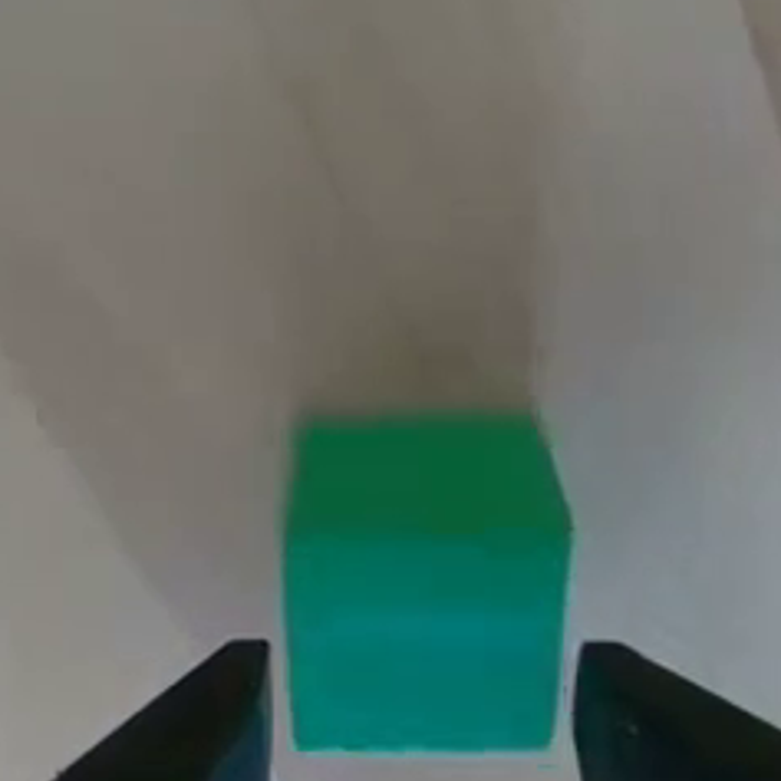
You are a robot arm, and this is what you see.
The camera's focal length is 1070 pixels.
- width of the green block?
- About 29mm.
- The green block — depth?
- It's 110mm away.
